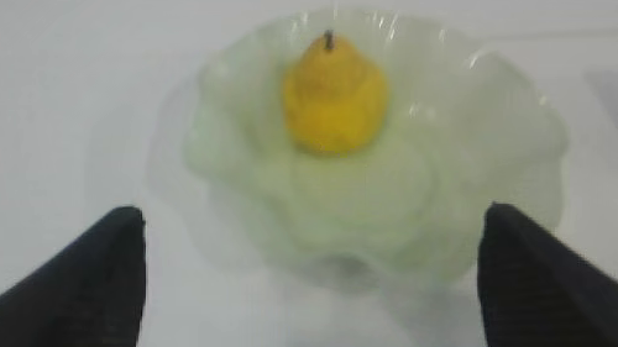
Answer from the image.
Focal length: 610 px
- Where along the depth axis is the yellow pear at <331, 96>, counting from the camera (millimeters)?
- That's 359 millimeters.
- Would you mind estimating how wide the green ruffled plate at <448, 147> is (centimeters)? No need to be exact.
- It measures about 22 centimeters.
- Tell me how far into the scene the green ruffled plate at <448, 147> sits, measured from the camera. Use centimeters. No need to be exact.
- Close to 42 centimeters.
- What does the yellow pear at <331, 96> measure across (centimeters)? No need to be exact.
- About 7 centimeters across.
